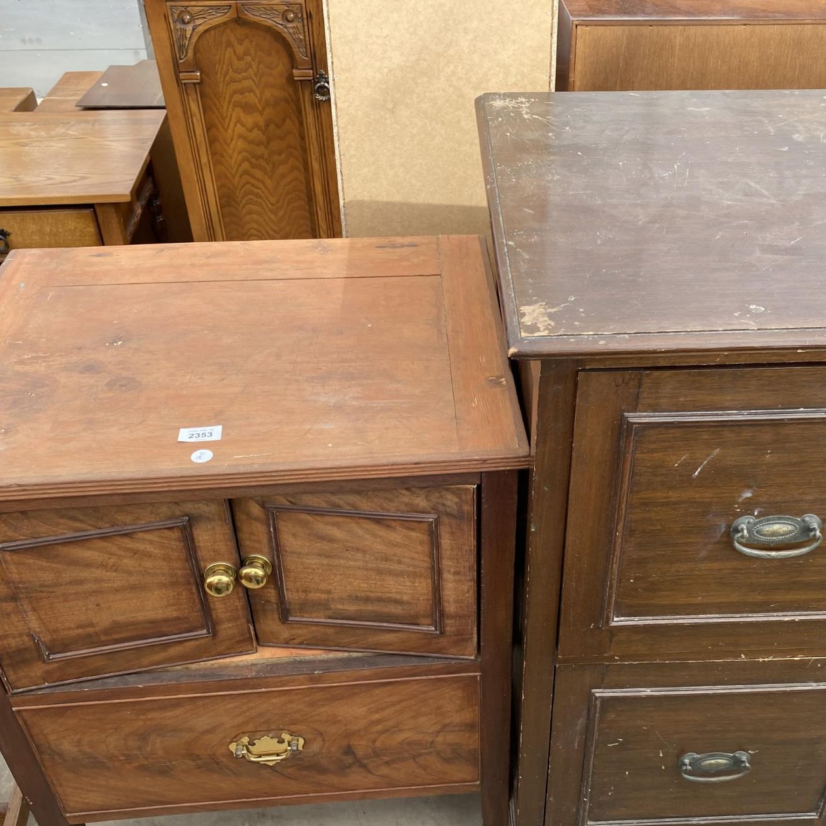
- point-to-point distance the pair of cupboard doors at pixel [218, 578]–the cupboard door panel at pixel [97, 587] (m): 0.12
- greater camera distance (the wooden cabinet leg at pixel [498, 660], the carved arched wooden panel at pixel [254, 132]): carved arched wooden panel
